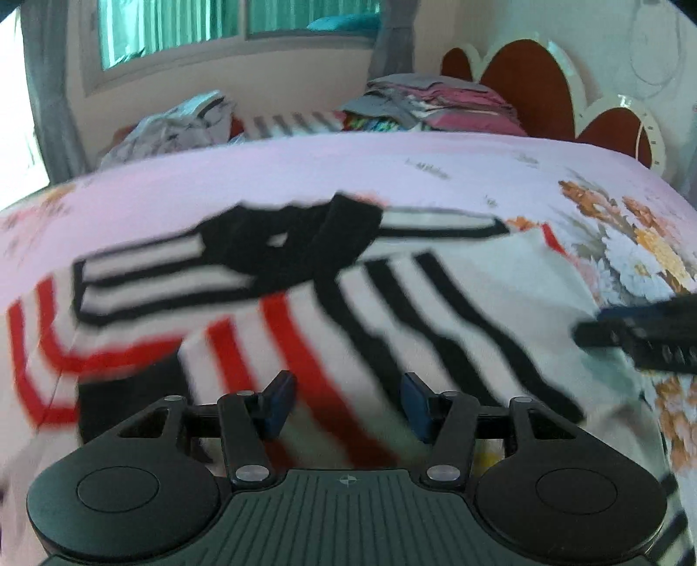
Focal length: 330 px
When the small white garment at pixel <305, 305> and the pink floral bedspread at pixel <305, 174> are compared by distance to the camera, the closer is the small white garment.
Going straight from the spot at pixel <305, 452> to the pink floral bedspread at pixel <305, 174> covers 30 cm.
For the spot at pixel <337, 356> versus the spot at pixel <305, 452>, the deeper object is the spot at pixel <337, 356>.
Straight-line distance, the spot at pixel <244, 297> to the small white garment at pixel <305, 305>: 5 cm.
For the spot at pixel <244, 297> versus the spot at pixel <344, 402>, closer to the camera is the spot at pixel <344, 402>.
The camera sees the spot at pixel <310, 377> at a depth of 16 cm.
Between the spot at pixel <201, 396> and the spot at pixel <232, 280>, the nearer to the camera turns out to be the spot at pixel <201, 396>.
